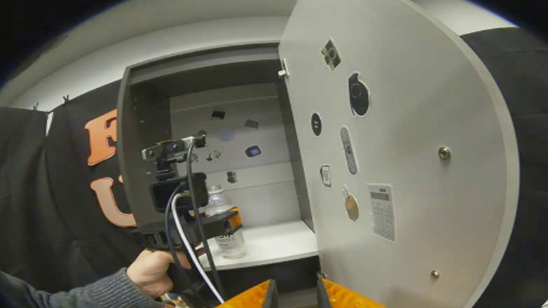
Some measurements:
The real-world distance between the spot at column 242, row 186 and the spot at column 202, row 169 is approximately 0.146 metres.
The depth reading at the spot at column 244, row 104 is 0.714 metres.
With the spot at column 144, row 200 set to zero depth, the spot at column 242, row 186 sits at 0.280 metres.
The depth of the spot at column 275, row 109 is 0.733 metres.
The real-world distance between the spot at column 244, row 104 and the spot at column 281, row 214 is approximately 0.440 metres.
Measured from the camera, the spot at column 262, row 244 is 0.572 metres away.
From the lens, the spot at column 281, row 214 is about 0.746 metres away.
